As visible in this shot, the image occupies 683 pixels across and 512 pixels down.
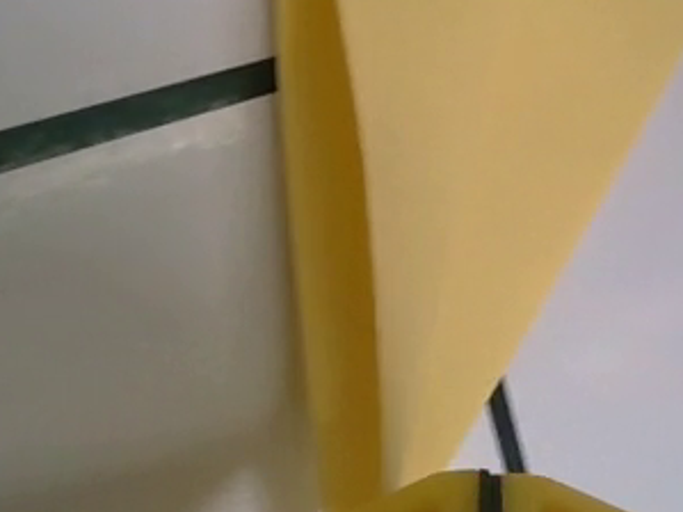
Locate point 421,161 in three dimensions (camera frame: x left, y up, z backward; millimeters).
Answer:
(-11, 12, -117)

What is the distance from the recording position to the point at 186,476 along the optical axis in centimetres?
10.6

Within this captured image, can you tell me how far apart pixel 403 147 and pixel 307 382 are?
32mm

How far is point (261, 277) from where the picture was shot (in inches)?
4.26

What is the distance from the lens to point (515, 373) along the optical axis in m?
0.129

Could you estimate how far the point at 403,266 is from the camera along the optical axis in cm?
11.7

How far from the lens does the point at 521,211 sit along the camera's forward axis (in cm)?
12.7

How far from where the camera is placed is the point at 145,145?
100mm

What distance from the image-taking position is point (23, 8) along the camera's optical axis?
0.305ft

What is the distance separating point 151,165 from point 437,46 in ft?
0.133

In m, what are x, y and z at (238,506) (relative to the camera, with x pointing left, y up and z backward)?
(0.011, -0.029, -0.109)

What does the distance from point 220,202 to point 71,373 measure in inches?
0.93

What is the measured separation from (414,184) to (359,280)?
1.5cm

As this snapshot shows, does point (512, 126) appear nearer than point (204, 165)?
No

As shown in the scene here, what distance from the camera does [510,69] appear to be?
0.408 ft

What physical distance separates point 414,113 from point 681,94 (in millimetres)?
55

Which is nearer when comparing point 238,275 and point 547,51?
point 238,275

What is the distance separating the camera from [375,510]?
8.3 cm

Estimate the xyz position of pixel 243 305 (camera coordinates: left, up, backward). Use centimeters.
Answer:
(1.1, -0.5, -10.7)

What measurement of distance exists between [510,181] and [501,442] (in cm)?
3.7

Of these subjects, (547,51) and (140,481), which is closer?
(140,481)
